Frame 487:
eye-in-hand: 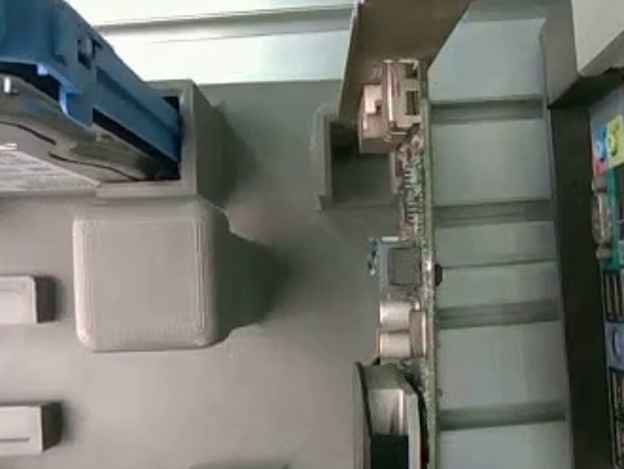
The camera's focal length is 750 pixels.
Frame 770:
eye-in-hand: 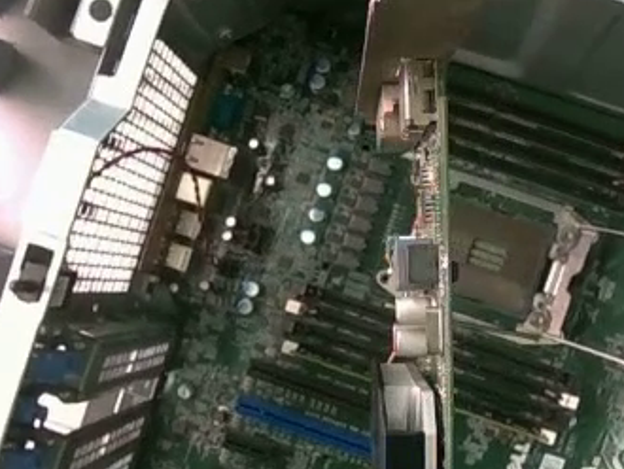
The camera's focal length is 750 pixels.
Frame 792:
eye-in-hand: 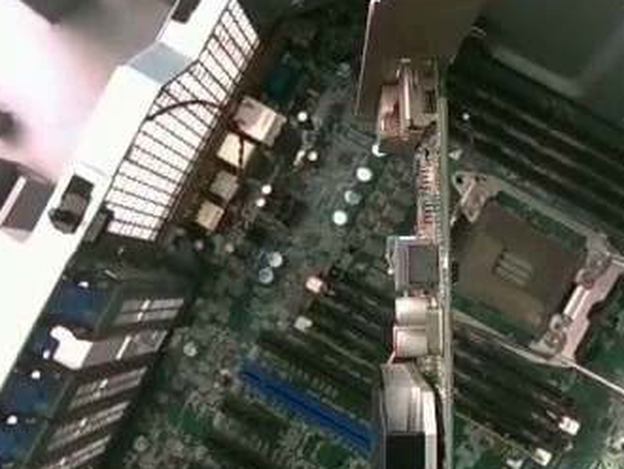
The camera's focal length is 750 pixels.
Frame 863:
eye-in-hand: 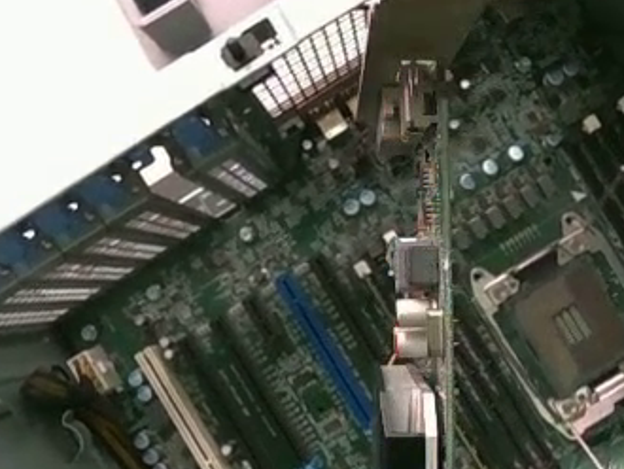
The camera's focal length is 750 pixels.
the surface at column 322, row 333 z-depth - 38.2 cm
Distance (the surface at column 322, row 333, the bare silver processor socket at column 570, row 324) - 12.8 cm
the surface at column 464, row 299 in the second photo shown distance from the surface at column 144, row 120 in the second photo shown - 18.1 cm
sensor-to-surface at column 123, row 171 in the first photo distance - 23.8 cm
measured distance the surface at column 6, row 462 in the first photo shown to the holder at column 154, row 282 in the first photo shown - 18.2 cm
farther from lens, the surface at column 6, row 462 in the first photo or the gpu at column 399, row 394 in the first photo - the surface at column 6, row 462 in the first photo
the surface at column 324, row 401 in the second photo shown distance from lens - 39.0 cm
